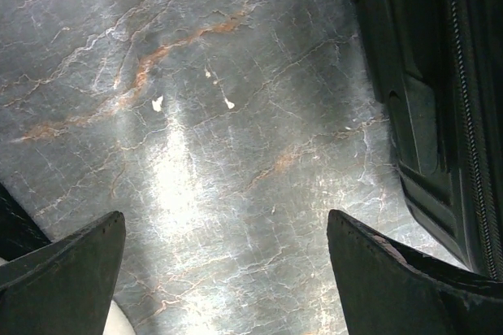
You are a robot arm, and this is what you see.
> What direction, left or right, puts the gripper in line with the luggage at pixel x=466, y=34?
right
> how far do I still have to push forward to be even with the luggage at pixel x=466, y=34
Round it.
~0.03 m
